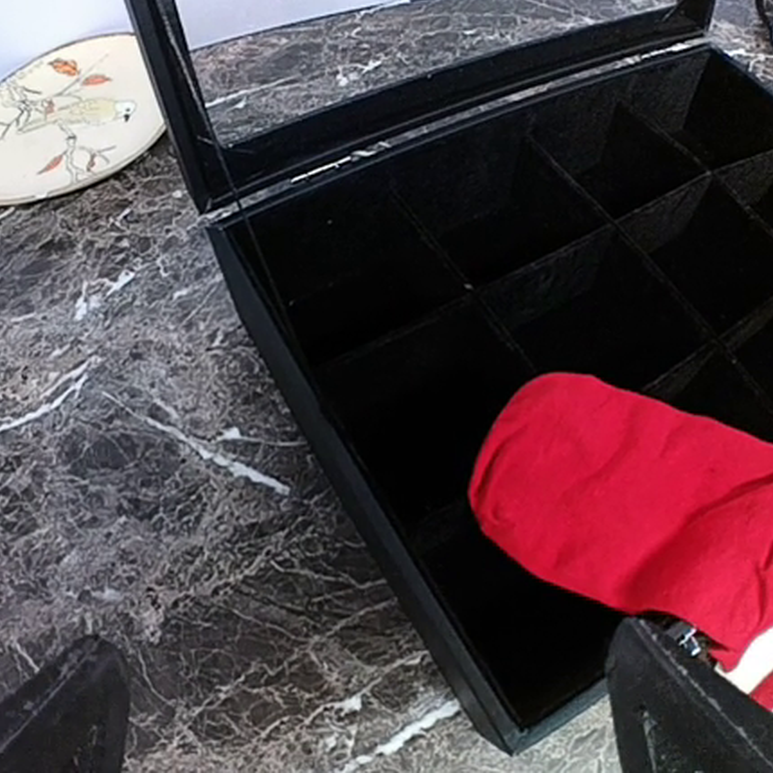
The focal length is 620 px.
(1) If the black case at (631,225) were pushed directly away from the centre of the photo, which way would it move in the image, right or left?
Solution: Right.
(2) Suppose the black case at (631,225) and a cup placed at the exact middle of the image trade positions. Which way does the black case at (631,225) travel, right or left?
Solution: Left.
